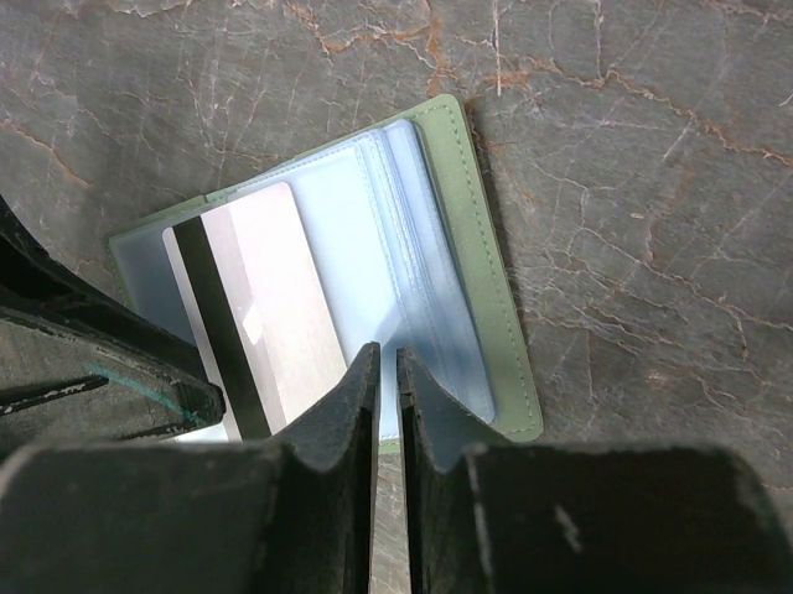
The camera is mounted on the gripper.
Operator: Ignoring left and right, is the pale green card holder @ <439, 120> up or down from the black strip @ <191, 235> in the picture?
Robot: up
Operator: which direction does the pale green card holder @ <439, 120> need to be dragged to reach the black strip @ <191, 235>, right or left?
Robot: left
